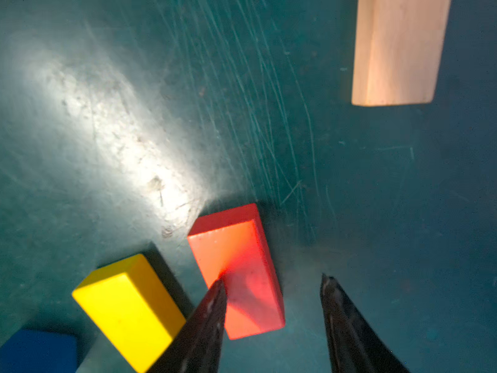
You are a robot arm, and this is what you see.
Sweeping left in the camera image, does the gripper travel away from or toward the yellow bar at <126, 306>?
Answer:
toward
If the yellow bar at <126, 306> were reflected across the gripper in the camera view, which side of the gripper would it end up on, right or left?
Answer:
right
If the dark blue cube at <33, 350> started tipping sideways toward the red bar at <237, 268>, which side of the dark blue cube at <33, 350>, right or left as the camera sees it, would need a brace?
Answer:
right
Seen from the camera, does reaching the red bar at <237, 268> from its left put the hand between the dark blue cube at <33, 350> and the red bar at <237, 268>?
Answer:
yes
